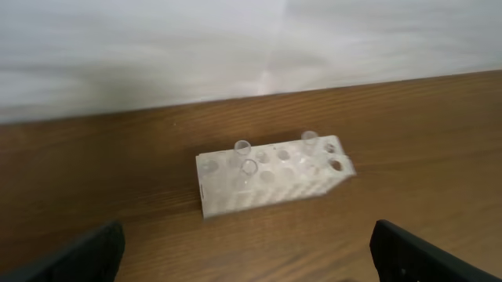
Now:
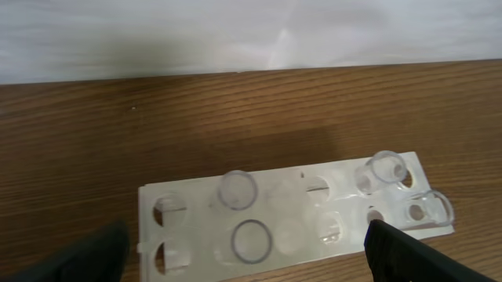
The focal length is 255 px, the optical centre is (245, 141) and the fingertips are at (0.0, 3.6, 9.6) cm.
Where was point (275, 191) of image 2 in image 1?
[261, 157]
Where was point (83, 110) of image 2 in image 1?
[144, 127]
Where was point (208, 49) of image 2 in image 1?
[217, 86]
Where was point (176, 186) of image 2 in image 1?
[213, 154]
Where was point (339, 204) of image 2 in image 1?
[294, 162]
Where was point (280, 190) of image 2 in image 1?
[264, 156]
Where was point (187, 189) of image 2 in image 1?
[218, 156]
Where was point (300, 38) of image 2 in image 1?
[276, 75]
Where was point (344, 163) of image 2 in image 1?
[297, 141]
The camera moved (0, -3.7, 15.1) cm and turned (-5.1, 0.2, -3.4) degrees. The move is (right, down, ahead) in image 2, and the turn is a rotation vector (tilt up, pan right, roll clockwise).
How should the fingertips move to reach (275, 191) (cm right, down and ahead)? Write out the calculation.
In image 1: (261, 157)
Lens distortion: small
Corrected for the turn = (261, 157) rotated by (5.1, -0.2, 3.4) degrees = (260, 135)
Shift in y = 135 - 191 = -56 px
Pixels from centre = 135 - 141 = -6 px
Depth = (focal length × move down - pixels from centre × move ahead) / shift = (255 × (-3.7) - (-6) × 15.1) / (-56) = (-943.5 - (-90.6)) / (-56) = -852.9 / (-56) = 15.2 cm
Right of the camera = (x - centre x) × depth / focal length = (275 - 245) × 15.2 / 255 = 1.8 cm
Down from the camera = (y - centre y) × depth / focal length = (191 - 141) × 15.2 / 255 = 3.0 cm
Offset = (right, down, depth) - fingertips = (1.8, 3.0, 15.2) - (0.0, 3.6, 9.6) = (1.8, -0.6, 5.6) cm
Between the fingers? no
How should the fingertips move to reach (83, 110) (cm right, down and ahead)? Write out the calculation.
In image 1: (144, 127)
Lens distortion: small
Corrected for the turn = (144, 127) rotated by (5.1, -0.2, 3.4) degrees = (144, 98)
Shift in x = 144 - 83 = 61 px
Pixels from centre = 144 - 245 = -101 px
Depth = (focal length × move right - pixels from centre × move ahead) / shift = (255 × 0 - (-101) × 15.1) / 61 = (0 - (-1525.1)) / 61 = 1525.1 / 61 = 25.0 cm
Right of the camera ≈ -16.0 cm
Down from the camera ≈ -3.2 cm
Offset = (right, down, depth) - fingertips = (-16.0, -3.2, 25.0) - (0.0, 3.6, 9.6) = (-16.0, -6.8, 15.4) cm
Between the fingers? no
